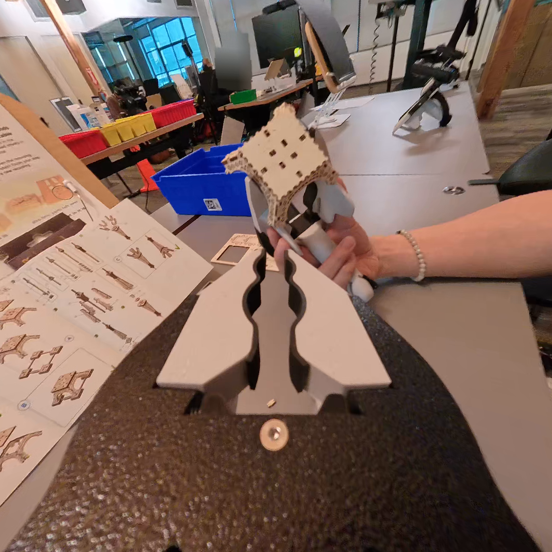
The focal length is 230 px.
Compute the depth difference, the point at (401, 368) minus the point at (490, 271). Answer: -20.0 centimetres.
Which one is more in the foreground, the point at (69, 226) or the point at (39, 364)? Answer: The point at (39, 364).
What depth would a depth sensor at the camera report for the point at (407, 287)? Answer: 29.8 centimetres.
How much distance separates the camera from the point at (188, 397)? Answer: 6.1 centimetres.
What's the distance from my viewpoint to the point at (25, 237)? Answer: 29.6 centimetres.
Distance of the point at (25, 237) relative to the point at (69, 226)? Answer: 4.8 centimetres.
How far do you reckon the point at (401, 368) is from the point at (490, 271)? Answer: 29.3 centimetres.
